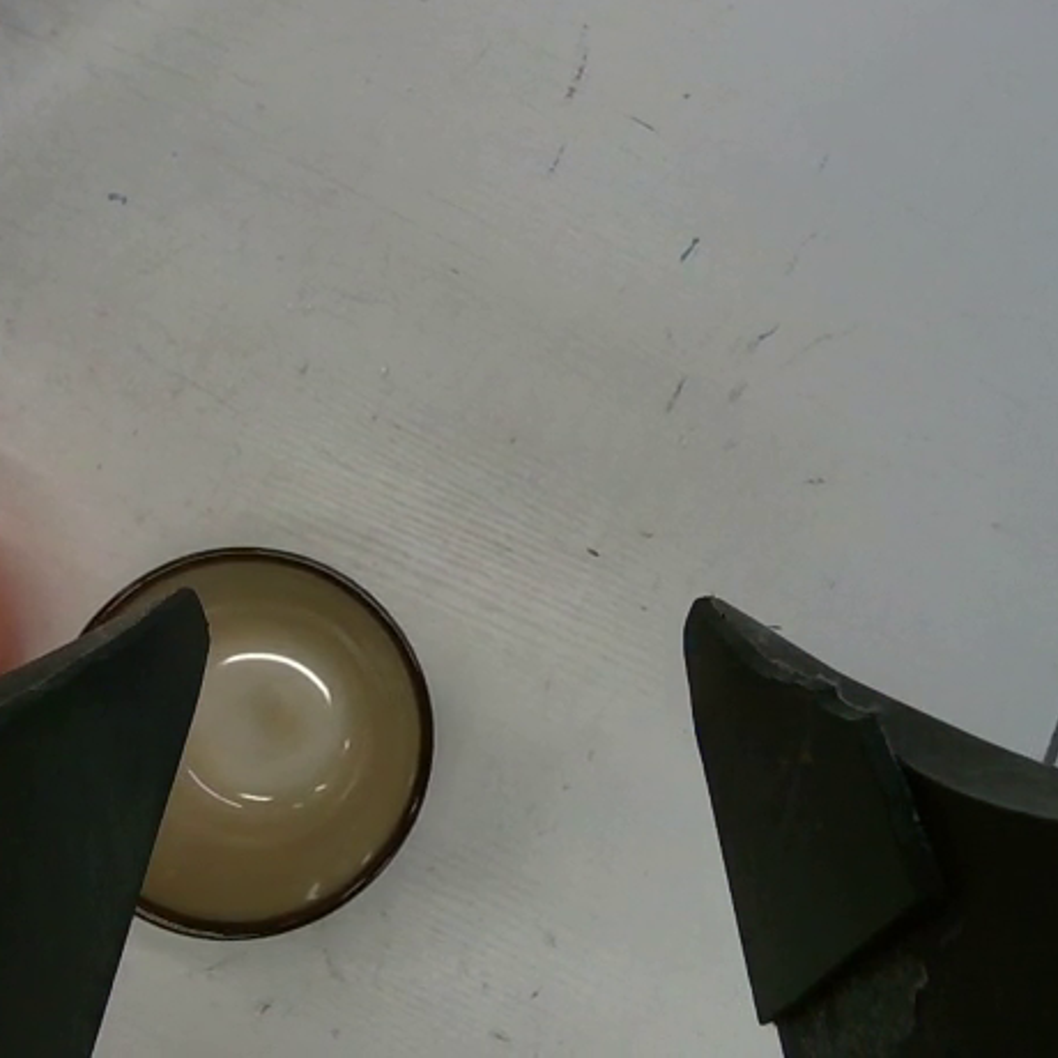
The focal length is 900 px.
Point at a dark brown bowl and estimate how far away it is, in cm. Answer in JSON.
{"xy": [286, 737], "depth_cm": 31.0}
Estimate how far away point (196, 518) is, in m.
0.33
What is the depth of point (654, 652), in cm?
33.4
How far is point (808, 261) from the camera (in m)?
0.36
